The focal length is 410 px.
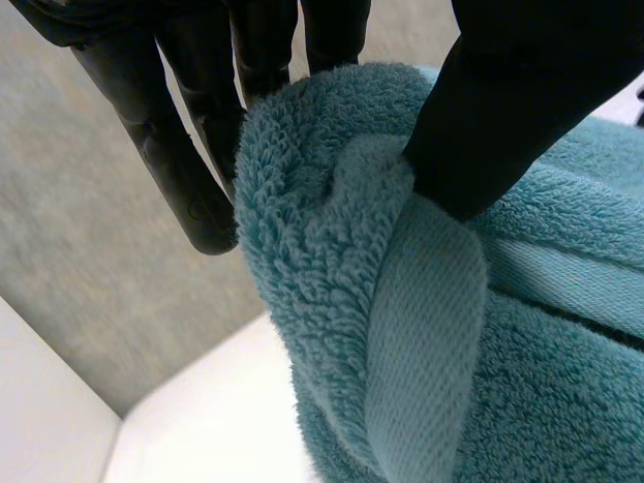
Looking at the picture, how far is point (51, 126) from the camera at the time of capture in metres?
0.591

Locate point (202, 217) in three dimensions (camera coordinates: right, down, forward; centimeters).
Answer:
(-3.5, -0.7, 12.0)

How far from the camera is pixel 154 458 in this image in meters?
0.530

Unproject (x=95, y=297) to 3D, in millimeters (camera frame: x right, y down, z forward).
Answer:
(-364, 90, 647)

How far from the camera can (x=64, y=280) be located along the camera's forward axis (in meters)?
0.631

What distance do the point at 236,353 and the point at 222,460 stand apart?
8.00 inches

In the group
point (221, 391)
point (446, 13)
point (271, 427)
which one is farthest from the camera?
point (446, 13)

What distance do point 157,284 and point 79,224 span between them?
0.490 feet

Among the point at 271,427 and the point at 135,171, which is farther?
the point at 135,171

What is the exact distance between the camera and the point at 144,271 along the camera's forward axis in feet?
2.169

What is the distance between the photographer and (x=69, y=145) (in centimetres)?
60.1

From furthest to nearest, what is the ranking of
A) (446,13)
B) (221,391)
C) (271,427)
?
(446,13), (221,391), (271,427)

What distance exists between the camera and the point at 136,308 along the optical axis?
66.8 cm

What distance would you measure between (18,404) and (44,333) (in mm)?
161

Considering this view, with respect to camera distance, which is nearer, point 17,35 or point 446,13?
point 17,35

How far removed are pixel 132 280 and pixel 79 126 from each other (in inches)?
9.74

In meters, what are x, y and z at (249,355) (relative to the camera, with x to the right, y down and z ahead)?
(-0.114, 0.180, 0.639)

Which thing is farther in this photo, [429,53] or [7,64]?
[429,53]

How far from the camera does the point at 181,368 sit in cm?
70.3

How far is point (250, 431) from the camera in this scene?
49.5 centimetres

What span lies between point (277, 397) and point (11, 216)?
0.474 meters

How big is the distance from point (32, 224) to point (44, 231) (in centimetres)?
1.8

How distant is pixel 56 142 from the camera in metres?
0.596
